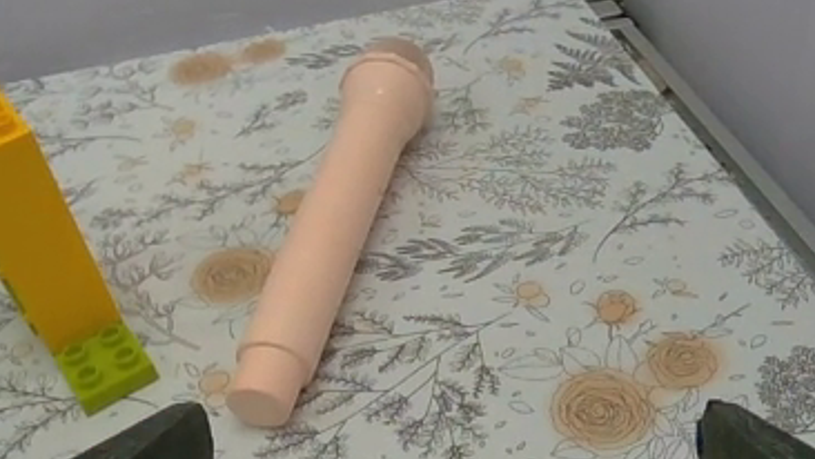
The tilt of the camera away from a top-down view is 51°.
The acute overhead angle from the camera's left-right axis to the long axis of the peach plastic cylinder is 73°.
